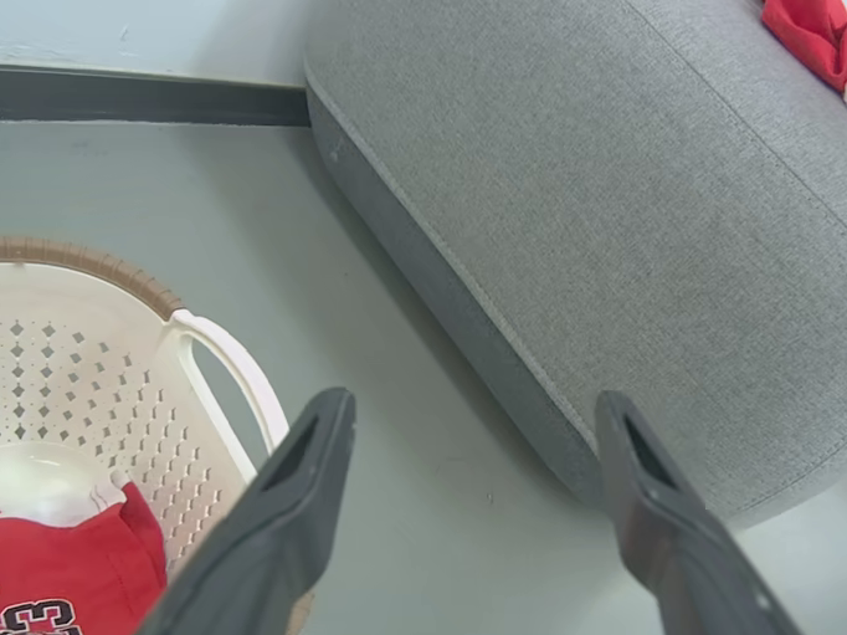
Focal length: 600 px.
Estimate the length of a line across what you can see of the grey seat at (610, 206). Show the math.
True span: about 30.3 cm
Endpoints: (469, 360), (769, 35)
Apparent span = sqrt((769 - 469)^2 + (360 - 35)^2) = 442 px
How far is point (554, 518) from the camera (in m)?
0.519
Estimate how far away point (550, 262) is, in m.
0.406
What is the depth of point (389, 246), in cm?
52.1
